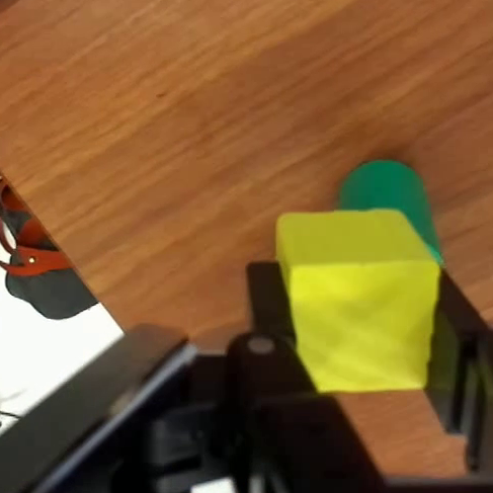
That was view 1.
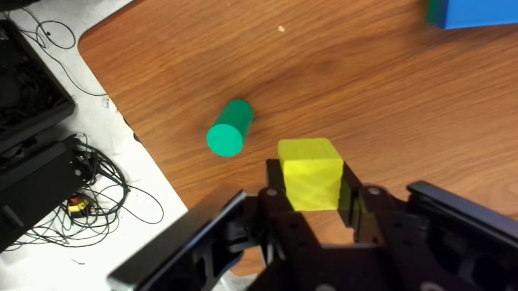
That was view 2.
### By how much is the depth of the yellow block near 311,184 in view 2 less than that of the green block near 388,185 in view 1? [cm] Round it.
9

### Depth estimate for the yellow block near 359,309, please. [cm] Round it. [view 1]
15

